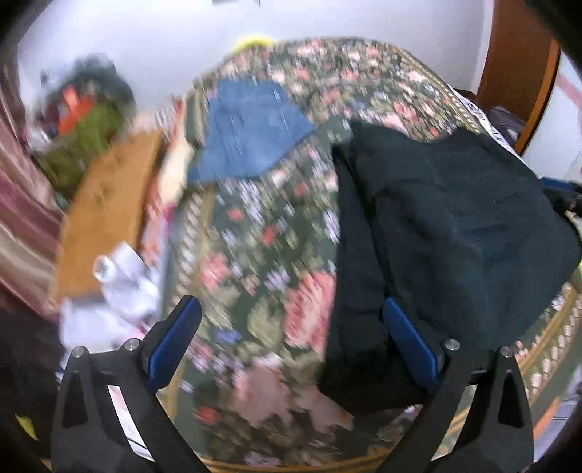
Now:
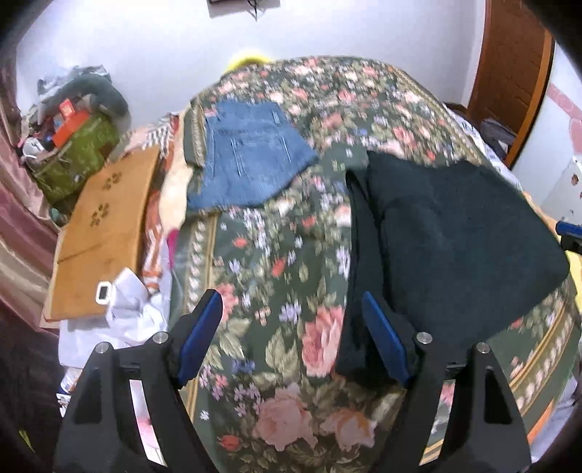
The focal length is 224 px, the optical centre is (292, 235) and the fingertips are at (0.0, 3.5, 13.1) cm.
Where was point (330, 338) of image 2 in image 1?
[312, 306]
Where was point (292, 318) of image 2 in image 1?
[277, 285]
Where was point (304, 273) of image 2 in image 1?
[292, 240]
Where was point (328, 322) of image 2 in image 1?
[310, 288]
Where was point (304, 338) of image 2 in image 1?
[287, 305]
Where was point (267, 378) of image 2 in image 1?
[248, 348]
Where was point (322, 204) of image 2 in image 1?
[314, 171]
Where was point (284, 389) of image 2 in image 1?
[265, 361]
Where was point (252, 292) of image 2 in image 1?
[241, 261]
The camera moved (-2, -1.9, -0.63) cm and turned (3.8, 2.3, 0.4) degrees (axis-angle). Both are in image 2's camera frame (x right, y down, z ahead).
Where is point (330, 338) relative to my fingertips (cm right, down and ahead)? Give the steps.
In image 1: (312, 306)
Lens distortion: too large to triangulate
Depth ≈ 15.1 cm
Right of the camera ≈ 2.8 cm
Down from the camera ≈ 7.7 cm
Offset = (right, down, depth) − fingertips = (2.8, 7.7, 15.1) − (0.0, 3.5, 13.1) = (2.8, 4.2, 2.0) cm
Between the fingers? no
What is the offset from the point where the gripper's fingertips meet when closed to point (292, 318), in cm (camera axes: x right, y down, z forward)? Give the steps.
In image 1: (277, 285)
Lens distortion: small
Corrected for the turn = (277, 285) rotated by (-3.8, -2.3, -0.4) degrees = (268, 301)
Parallax in x = 268 − 292 = -24 px
Pixels from centre = 268 − 292 = -24 px
Depth = (focal length × move right − pixels from centre × move ahead) / parallax = (224 × (-2) − (-24) × (-0.63)) / (-24) = (-448 − 15.12) / (-24) = -463.12 / (-24) = 19.3 cm
Right of the camera ≈ 0.1 cm
Down from the camera ≈ 7.5 cm
Offset = (right, down, depth) − fingertips = (0.1, 7.5, 19.3) − (0.0, 3.5, 13.1) = (0.1, 4.0, 6.2) cm
Between the fingers? no
